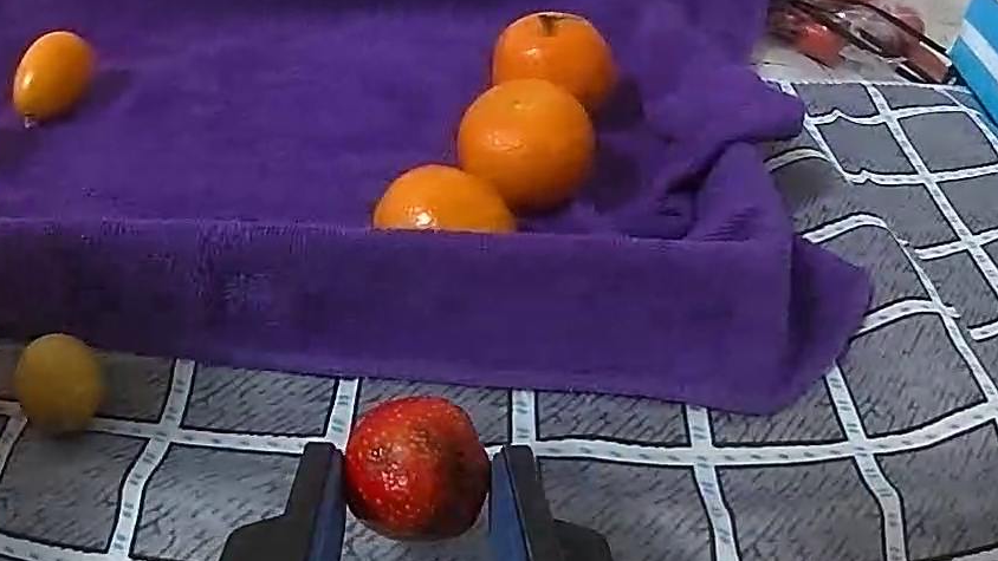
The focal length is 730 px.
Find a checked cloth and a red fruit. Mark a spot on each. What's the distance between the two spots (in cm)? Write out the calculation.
Checked cloth: at (995, 543), depth ≈ 12.1 cm
Red fruit: at (416, 470), depth ≈ 11.0 cm
Gap across the image ≈ 13.7 cm
Depth gap = 12.1 - 11.0 = 1.1 cm
Total distance = √(gap across the image² + depth gap²) = √(13.7² + 1.1²) = 13.7 cm
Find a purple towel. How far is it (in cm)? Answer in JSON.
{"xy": [284, 95], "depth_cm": 27.1}
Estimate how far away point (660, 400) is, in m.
0.17
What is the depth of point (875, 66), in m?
0.29
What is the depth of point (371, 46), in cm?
30.0
